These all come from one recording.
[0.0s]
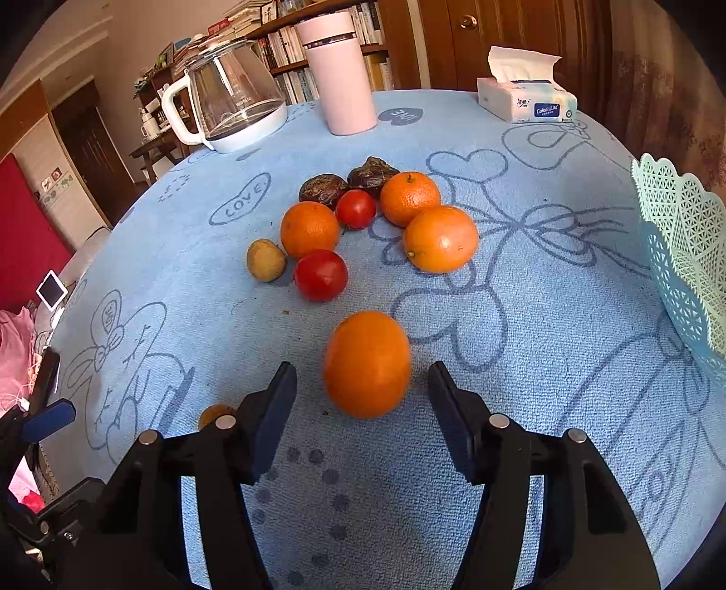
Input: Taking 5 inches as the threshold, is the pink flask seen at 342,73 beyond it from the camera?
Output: yes
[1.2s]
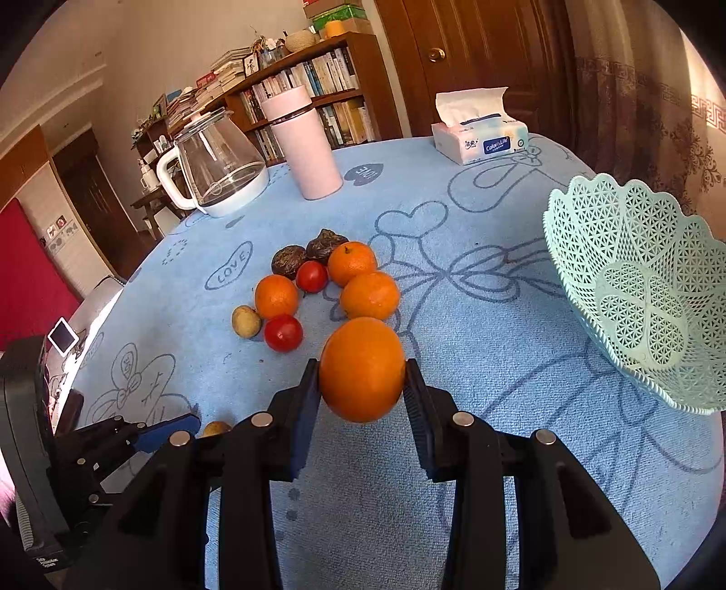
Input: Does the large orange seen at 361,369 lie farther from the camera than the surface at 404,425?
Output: no
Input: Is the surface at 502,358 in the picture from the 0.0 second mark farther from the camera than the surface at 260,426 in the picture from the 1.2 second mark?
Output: yes
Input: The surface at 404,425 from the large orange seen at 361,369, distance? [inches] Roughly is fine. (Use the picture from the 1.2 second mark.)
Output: 3 inches
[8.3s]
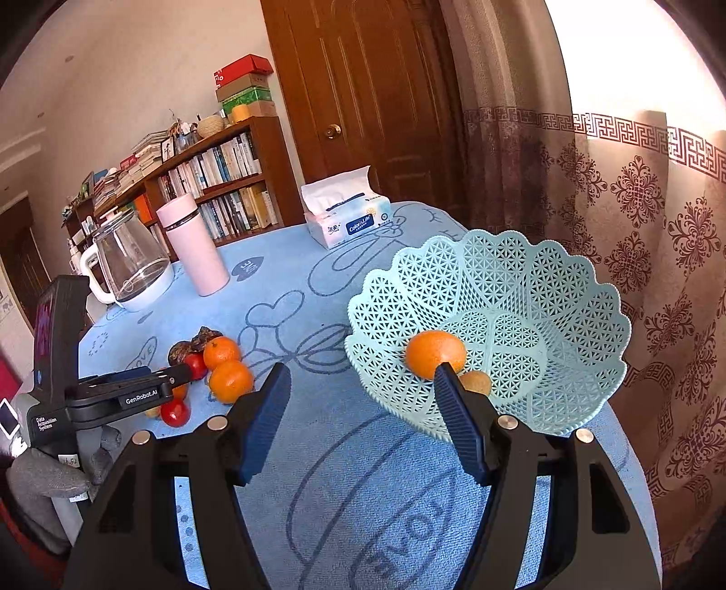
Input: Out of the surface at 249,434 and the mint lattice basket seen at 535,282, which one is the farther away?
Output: the mint lattice basket seen at 535,282
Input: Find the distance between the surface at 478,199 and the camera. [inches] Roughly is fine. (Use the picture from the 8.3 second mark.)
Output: 36 inches
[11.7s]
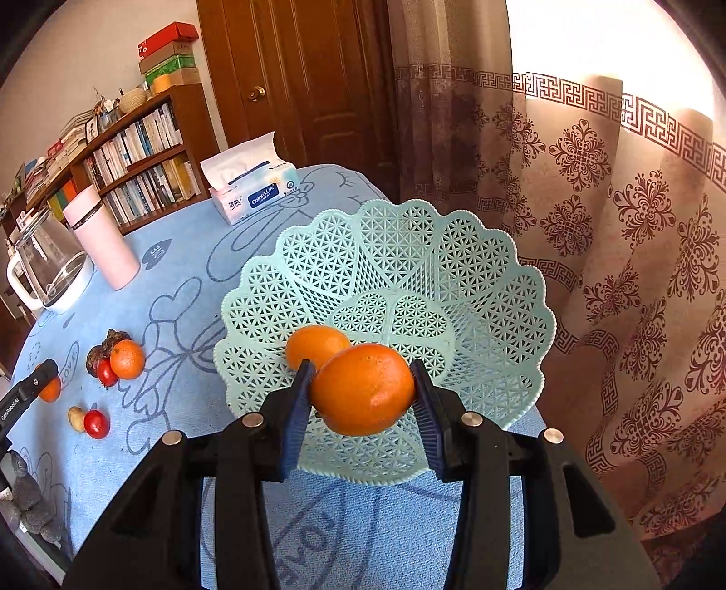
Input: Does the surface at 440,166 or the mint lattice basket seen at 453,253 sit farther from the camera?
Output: the surface at 440,166
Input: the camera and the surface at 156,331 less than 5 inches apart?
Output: no
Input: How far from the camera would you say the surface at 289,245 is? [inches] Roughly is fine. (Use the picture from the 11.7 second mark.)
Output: 9 inches
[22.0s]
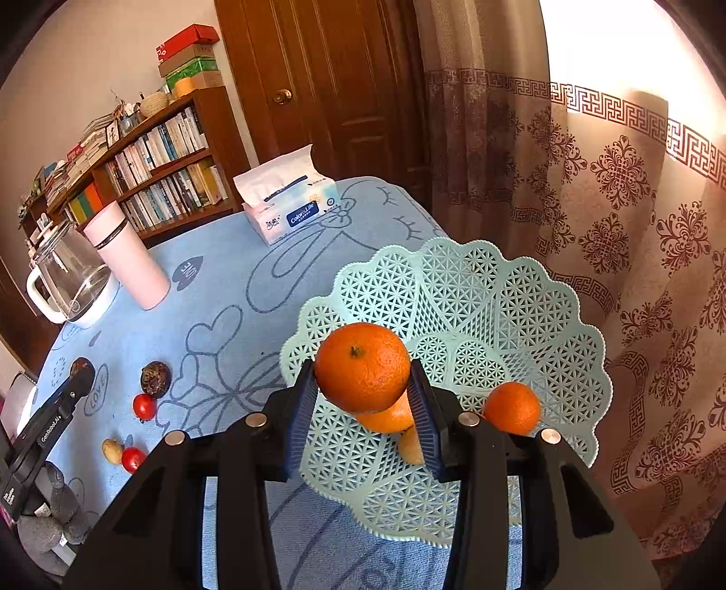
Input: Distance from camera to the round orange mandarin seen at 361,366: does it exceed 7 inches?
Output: no
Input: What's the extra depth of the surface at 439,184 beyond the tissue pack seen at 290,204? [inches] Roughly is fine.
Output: 23 inches
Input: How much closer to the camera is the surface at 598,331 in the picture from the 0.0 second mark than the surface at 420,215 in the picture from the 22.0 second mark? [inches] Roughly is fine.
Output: 10 inches
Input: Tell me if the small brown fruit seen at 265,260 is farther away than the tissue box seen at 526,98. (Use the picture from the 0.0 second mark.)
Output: no
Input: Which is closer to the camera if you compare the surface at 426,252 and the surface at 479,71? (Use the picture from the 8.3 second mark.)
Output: the surface at 426,252
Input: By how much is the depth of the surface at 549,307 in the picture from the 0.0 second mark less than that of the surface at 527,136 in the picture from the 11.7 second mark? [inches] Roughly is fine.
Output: 10 inches
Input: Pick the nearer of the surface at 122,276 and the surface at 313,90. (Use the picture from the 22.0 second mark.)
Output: the surface at 122,276
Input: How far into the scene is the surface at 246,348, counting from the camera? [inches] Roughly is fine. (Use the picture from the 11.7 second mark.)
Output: 7 inches
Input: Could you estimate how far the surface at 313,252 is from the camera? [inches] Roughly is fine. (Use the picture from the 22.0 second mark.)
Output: 13 inches
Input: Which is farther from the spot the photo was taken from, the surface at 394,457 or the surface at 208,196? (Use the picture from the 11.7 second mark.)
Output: the surface at 208,196
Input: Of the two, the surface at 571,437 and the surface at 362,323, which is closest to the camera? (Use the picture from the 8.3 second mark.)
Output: the surface at 571,437
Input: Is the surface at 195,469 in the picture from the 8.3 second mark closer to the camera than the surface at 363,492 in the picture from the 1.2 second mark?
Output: yes
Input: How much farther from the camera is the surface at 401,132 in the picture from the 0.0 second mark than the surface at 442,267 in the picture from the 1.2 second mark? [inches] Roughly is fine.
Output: 2 inches
